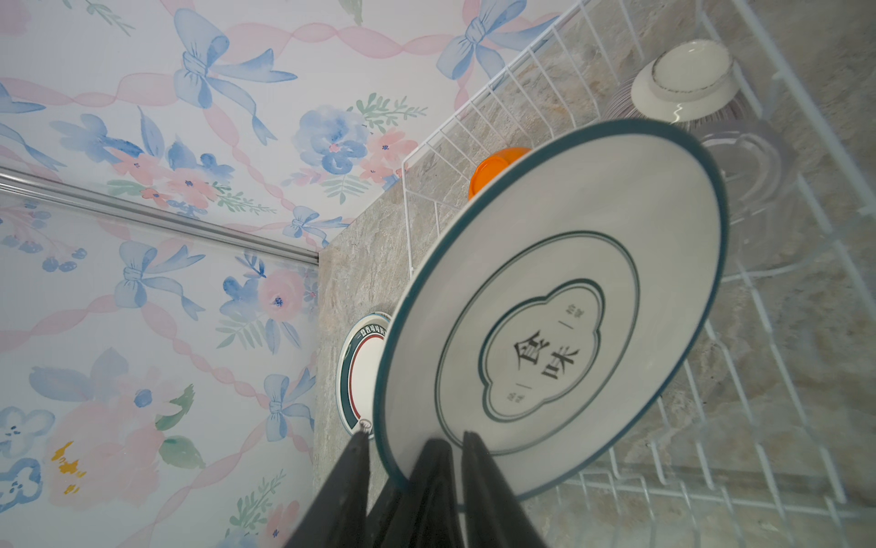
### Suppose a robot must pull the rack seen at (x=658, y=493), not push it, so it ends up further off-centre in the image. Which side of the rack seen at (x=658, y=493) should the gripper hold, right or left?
right

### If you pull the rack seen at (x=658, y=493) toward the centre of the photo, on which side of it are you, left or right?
left

